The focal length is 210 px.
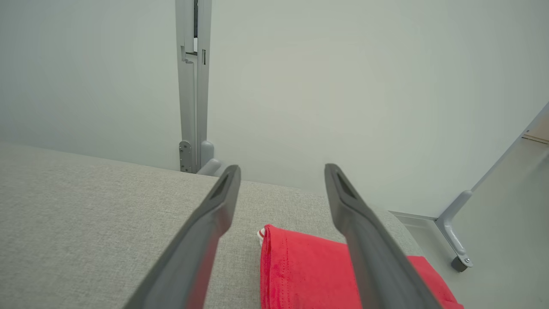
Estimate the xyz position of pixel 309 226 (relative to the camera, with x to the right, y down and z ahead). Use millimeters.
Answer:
(53, 110, 316)

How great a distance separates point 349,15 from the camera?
1.582 feet

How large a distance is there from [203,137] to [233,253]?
46.6 cm

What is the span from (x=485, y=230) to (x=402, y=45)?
110.0 cm

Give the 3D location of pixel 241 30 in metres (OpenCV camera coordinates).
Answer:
(-0.077, -0.290, 0.500)

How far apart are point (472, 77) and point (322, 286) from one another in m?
0.691

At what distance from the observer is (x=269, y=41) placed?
51.3 centimetres

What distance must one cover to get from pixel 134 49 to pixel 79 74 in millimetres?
181

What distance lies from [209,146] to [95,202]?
413 mm

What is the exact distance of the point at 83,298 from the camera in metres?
0.180

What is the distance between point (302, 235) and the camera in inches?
9.20

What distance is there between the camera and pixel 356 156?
68.7 cm

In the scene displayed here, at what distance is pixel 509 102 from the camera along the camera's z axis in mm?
581

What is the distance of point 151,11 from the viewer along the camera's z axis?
18.41 inches

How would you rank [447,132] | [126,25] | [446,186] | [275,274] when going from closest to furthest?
[275,274]
[126,25]
[447,132]
[446,186]

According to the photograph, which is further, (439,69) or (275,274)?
(439,69)

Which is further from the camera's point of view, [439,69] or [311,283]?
[439,69]

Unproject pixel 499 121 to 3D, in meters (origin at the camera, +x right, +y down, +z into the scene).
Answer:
(0.686, -0.095, 0.614)

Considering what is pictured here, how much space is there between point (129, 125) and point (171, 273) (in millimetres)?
696

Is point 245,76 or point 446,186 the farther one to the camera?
point 446,186

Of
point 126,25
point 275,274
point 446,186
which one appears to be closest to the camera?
point 275,274

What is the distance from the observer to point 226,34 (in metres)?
0.504

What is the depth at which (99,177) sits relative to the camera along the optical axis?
0.312 metres
